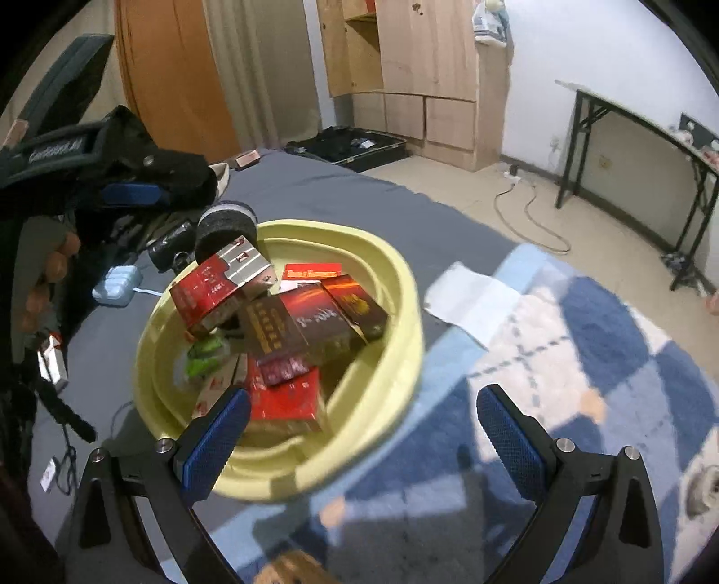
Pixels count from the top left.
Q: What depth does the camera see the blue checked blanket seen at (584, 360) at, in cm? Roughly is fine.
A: The camera is 16 cm from the blue checked blanket seen at (584, 360).
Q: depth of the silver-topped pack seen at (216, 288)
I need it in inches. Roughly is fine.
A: It's about 7 in away.
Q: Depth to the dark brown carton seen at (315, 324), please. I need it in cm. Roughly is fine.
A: Around 16 cm.
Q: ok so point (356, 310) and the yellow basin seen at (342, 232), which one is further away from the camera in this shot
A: The yellow basin seen at (342, 232) lies farther out.
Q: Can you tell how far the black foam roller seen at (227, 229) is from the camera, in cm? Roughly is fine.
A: It's about 22 cm away.
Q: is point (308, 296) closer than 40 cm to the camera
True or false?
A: true
